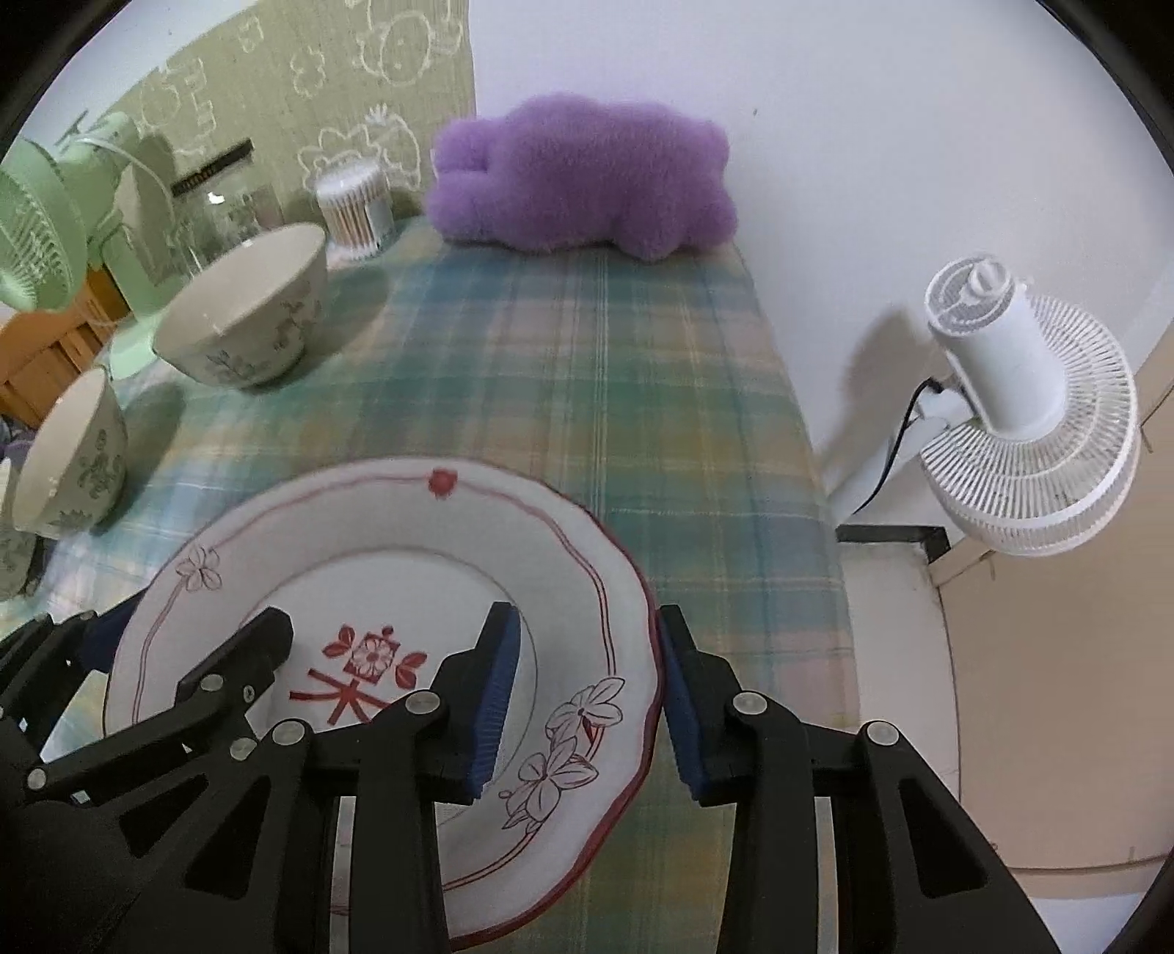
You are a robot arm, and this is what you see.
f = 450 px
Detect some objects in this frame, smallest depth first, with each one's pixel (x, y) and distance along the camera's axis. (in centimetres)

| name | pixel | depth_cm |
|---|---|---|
| white bowl | [243, 321] | 16.1 |
| purple plush toy | [561, 170] | 23.9 |
| cotton swab container | [354, 199] | 25.2 |

